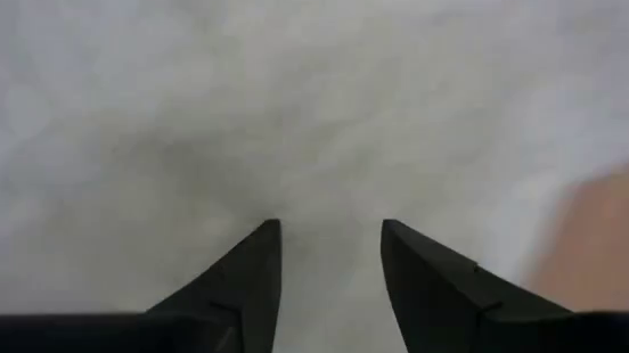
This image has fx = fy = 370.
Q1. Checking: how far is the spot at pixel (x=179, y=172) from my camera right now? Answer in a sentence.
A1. I'd say 11.6 centimeters.

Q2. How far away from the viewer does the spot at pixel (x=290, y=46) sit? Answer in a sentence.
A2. The camera is 12.3 centimeters from the spot at pixel (x=290, y=46).

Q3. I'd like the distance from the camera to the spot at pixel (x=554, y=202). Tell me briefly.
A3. About 19.8 centimeters.

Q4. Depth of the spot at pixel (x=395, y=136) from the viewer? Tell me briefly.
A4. Estimated at 14.8 centimeters.

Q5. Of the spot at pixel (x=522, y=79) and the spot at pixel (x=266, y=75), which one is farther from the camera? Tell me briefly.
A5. The spot at pixel (x=522, y=79).

